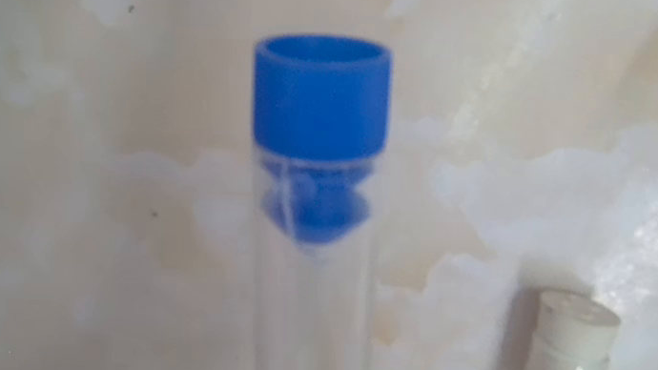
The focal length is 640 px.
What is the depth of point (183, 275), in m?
0.146
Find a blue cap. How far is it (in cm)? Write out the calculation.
Position in the image: (294, 125)
Edge pixels: (254, 96), (388, 101)
Span in the image = √((388 − 254)² + (101 − 96)²) = 134 px
Real span ≈ 1.4 cm
Depth = focal length × real span / span in the image = 640 × 1.4 / 134 = 6.7 cm
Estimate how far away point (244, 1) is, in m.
0.137
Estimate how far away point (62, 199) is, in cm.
14.8
